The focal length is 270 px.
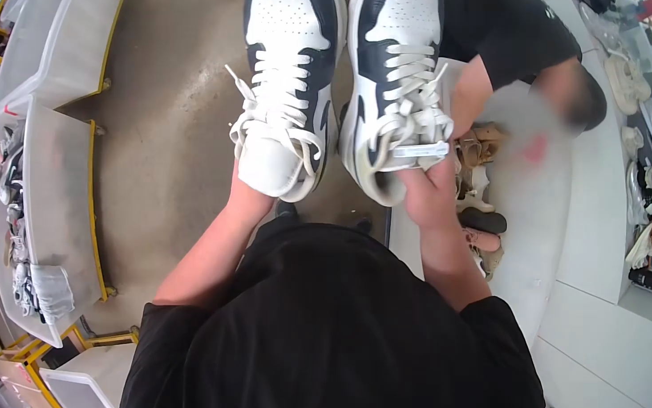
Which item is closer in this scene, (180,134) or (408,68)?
(408,68)

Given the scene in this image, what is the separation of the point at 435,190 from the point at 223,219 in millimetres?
264

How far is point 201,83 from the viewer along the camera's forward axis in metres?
1.450

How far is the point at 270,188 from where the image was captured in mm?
234

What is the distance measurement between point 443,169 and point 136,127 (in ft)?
6.476

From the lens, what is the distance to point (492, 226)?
4.366ft

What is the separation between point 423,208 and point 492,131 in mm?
1382

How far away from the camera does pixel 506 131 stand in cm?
116.9

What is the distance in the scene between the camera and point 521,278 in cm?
118.1

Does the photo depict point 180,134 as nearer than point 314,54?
No

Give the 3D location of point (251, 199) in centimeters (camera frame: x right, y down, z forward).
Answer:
(-9.0, -0.6, 32.3)

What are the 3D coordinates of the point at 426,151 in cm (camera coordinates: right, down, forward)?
(9.4, -5.0, 24.0)

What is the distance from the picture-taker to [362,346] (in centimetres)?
23.8

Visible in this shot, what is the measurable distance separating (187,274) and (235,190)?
155 millimetres

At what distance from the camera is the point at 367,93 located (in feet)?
0.758

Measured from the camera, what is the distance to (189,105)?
4.801 feet

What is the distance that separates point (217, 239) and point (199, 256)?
0.160 ft

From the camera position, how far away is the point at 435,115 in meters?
0.223

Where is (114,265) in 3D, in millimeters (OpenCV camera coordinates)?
(-1582, 458, 1542)

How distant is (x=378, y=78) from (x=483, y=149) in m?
1.403
